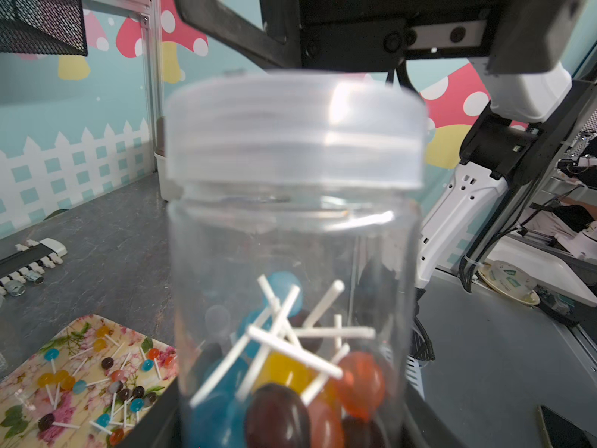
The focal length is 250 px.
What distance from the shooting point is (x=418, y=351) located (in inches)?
19.37

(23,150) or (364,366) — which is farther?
(23,150)

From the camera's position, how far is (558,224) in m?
1.205

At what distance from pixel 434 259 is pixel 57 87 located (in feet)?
2.701

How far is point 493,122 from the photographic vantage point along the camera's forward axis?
37.3 cm

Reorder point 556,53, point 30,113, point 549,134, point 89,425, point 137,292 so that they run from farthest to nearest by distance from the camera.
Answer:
1. point 30,113
2. point 137,292
3. point 549,134
4. point 89,425
5. point 556,53

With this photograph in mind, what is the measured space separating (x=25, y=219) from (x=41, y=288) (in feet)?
0.788

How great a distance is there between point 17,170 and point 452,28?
2.491 ft

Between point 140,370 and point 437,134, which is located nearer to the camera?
point 140,370

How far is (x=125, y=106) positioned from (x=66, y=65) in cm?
16.6

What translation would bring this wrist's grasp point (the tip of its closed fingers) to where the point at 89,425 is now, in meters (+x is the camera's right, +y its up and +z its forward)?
(-0.241, -0.173, 0.192)

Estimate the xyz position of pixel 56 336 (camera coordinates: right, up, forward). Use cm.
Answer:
(-35.2, -15.3, 35.1)

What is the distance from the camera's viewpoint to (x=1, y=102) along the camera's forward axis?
1.442ft

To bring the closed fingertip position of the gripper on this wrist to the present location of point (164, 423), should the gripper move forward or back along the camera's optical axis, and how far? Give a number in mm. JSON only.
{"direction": "back", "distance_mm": 37}

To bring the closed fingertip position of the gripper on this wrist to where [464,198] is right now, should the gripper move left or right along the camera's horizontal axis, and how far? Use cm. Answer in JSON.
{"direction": "right", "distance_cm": 25.7}

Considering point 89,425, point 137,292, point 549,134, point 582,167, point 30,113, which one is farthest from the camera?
point 582,167

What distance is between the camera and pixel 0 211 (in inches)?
19.14

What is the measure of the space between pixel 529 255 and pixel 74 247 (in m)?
1.320

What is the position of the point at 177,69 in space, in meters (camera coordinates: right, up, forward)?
(-0.360, 0.430, 0.715)

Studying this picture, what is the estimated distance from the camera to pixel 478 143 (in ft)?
1.277

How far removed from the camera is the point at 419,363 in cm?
47.6

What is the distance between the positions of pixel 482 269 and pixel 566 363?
9.72 inches

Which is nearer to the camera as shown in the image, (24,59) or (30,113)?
(24,59)

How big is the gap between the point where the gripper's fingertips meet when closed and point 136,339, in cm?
39.0

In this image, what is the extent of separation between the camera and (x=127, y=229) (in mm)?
573

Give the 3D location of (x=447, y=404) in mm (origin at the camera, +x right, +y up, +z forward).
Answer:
(242, -275, 428)

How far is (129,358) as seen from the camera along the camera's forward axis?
35.5 centimetres
